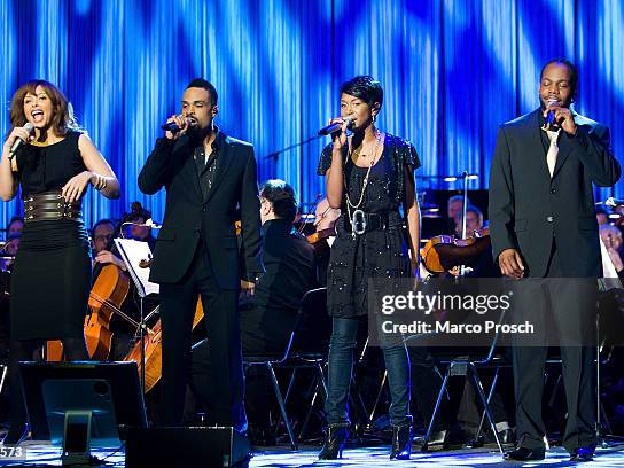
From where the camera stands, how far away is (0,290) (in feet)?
48.3

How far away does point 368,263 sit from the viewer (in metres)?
10.2

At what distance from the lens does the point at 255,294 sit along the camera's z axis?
12.4m

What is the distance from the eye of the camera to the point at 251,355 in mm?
12015

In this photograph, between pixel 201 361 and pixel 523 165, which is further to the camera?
pixel 201 361

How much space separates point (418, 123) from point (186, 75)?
2.56 metres

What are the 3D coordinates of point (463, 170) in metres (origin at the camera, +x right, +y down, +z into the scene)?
(1.63, -0.68, 25.04)

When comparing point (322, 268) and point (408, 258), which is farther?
point (322, 268)

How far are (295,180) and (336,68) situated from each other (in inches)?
52.4

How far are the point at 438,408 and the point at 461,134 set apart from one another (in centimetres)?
1380

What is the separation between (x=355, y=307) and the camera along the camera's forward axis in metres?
10.2

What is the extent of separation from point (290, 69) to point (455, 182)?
222cm

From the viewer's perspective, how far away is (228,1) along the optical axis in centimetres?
2548

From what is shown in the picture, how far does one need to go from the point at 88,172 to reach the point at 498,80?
52.2 feet

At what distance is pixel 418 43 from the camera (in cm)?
2518

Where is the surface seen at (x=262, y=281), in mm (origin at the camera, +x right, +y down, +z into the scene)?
(-263, 251, 12304)

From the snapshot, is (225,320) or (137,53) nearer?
(225,320)

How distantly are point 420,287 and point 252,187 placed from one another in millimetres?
2851

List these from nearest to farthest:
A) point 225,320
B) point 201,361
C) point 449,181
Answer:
point 225,320 < point 201,361 < point 449,181

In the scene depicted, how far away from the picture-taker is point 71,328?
32.4 feet

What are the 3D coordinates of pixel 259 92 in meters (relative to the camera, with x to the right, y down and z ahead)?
(-0.57, -1.54, 25.37)

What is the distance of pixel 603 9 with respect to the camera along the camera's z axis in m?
25.5

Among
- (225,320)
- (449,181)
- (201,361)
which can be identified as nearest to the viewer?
(225,320)
